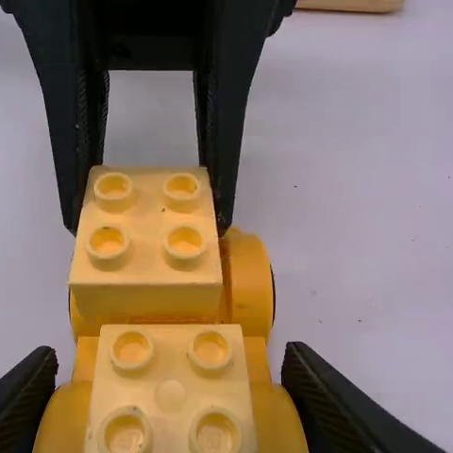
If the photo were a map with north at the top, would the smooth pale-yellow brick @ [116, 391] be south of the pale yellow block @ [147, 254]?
yes
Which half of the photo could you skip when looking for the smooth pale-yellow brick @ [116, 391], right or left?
right
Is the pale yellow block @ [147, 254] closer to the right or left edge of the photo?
left
